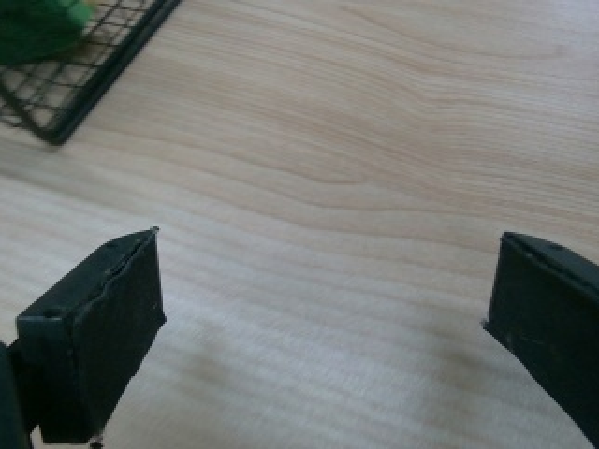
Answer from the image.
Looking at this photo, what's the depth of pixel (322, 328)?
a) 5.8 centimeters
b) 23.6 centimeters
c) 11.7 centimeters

c)

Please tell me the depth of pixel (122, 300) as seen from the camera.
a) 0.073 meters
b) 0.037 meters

a)

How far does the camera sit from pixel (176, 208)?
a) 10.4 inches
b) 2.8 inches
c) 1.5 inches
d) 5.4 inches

d)

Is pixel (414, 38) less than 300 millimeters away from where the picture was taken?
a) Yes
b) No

a)

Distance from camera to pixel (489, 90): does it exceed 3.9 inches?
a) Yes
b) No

a)

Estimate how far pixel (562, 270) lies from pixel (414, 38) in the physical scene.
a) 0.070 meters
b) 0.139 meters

b)

